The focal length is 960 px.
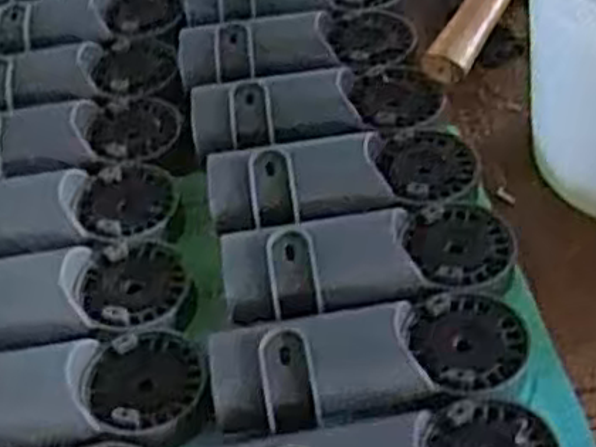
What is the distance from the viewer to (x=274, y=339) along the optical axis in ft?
1.607

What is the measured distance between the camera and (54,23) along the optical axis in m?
0.724

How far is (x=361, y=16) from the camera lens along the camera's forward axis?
70.9 centimetres

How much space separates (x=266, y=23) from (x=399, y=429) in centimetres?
35.3

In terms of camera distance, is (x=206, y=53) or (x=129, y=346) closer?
(x=129, y=346)

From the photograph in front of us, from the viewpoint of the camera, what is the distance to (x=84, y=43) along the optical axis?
69.8 cm

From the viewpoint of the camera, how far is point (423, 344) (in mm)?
496

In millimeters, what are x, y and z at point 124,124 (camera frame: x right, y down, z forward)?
(-116, -66, 646)

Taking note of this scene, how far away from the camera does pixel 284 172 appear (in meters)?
0.577

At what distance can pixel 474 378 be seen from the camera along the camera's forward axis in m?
0.480

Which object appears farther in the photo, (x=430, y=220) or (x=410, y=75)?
(x=410, y=75)

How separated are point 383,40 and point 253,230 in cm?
20.9

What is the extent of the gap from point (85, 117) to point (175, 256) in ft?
0.466

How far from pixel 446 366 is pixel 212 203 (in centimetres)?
17.8

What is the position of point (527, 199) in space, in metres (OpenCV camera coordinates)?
(0.145, -0.015, 0.604)

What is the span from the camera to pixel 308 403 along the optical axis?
0.473 m

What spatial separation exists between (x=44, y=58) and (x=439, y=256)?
33.2 centimetres

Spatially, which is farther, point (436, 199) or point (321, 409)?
point (436, 199)

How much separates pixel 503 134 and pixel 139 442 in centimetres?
31.5

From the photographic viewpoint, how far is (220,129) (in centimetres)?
62.4

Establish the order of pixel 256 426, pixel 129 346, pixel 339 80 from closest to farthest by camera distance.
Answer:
pixel 256 426
pixel 129 346
pixel 339 80

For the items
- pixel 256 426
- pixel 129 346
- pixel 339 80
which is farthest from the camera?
pixel 339 80

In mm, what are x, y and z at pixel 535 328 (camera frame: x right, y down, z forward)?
(128, 56, 513)
